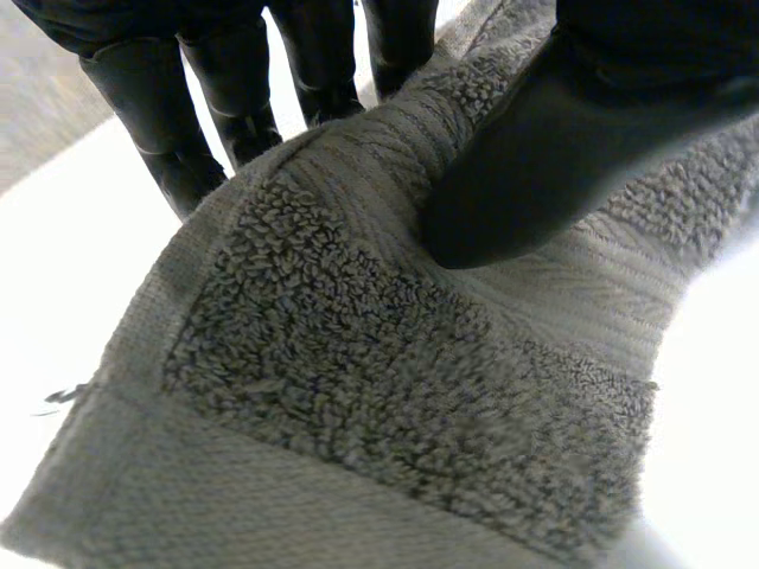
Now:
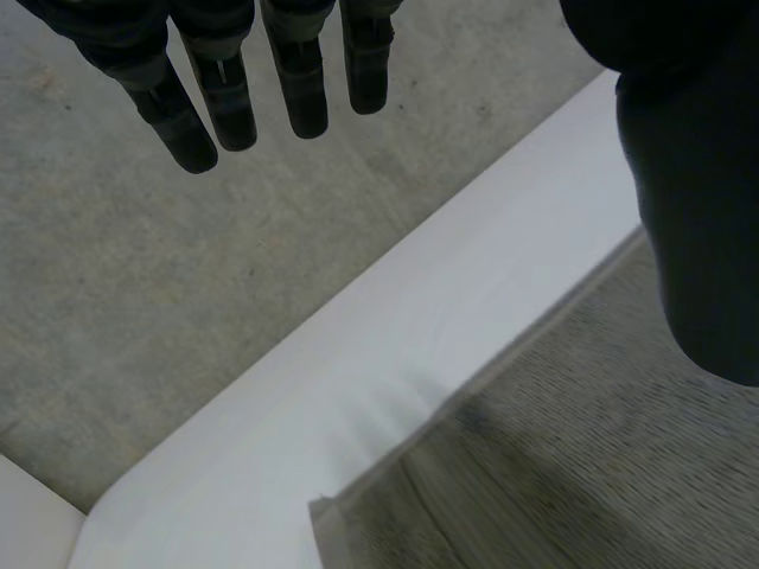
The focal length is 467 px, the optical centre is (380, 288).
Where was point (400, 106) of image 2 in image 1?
out of view
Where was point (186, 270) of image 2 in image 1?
out of view
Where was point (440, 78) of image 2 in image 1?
out of view
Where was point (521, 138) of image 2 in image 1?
out of view
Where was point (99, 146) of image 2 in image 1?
out of view
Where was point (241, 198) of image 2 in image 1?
out of view
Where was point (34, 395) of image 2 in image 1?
out of view
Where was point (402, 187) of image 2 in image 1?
out of view
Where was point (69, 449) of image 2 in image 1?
out of view
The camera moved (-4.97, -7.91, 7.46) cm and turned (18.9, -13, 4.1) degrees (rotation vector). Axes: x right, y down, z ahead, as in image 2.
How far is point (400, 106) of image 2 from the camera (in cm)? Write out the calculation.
Same point in image 1: out of view, so can't triangulate
Depth: about 65.8 cm
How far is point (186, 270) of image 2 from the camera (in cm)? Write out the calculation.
Same point in image 1: out of view, so can't triangulate
Depth: about 59.1 cm
